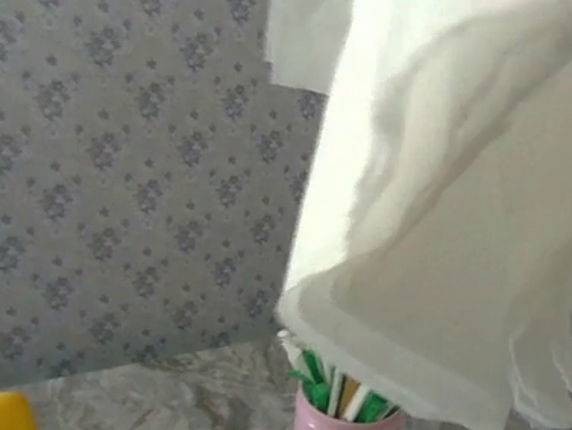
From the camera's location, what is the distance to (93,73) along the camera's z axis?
28.47 inches

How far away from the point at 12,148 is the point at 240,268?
1.192 ft

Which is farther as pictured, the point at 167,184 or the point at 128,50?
the point at 167,184

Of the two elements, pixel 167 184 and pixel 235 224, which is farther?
pixel 235 224

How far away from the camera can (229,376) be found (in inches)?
32.67

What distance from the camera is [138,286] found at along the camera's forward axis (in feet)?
2.812

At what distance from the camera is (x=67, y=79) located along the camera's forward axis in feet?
2.339

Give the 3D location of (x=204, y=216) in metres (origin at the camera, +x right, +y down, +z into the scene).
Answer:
(-0.117, 0.002, 0.862)

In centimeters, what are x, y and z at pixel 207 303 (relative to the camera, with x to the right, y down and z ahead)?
(-11.9, 13.4, 91.8)

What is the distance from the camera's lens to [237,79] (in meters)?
0.806

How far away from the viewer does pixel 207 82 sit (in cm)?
78.9

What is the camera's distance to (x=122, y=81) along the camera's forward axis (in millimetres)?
741

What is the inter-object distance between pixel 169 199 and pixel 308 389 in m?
0.375

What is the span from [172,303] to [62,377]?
0.576 feet

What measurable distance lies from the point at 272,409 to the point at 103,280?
0.288 meters

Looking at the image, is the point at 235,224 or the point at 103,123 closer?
the point at 103,123

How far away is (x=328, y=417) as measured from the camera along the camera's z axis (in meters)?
0.530
